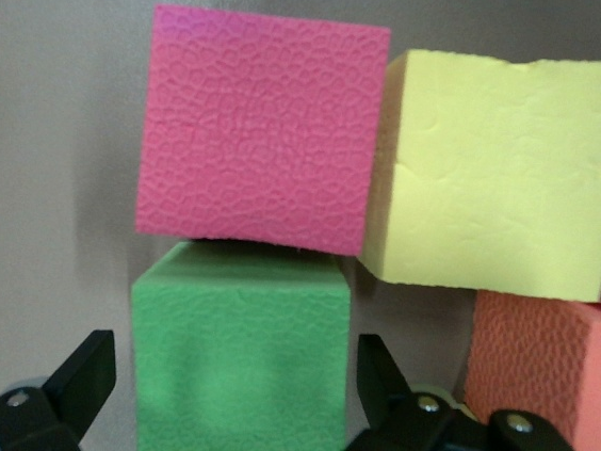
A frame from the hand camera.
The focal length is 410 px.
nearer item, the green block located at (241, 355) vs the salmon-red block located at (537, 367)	green block
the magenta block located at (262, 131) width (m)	0.06
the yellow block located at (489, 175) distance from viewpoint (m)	0.11
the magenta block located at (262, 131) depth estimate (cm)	11
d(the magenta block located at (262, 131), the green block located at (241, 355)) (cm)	6
